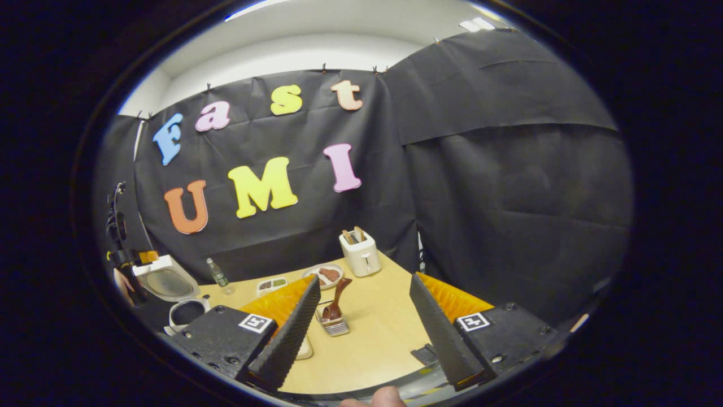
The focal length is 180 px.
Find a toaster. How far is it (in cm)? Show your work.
Pixel: (360, 252)
Opposite edges: (344, 256), (376, 246)
Apparent size = √((376 - 344)² + (256 - 246)²) = 34 px
True size ≈ 13.8 cm
Depth = focal length × true size / apparent size = 180 × 13.8 / 34 = 73.1 cm
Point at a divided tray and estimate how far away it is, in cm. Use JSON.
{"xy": [271, 284], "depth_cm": 71.4}
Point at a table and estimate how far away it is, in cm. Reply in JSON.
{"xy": [373, 339], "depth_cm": 37.8}
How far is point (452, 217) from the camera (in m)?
0.970
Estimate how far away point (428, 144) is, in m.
1.006
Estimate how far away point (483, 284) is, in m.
0.801
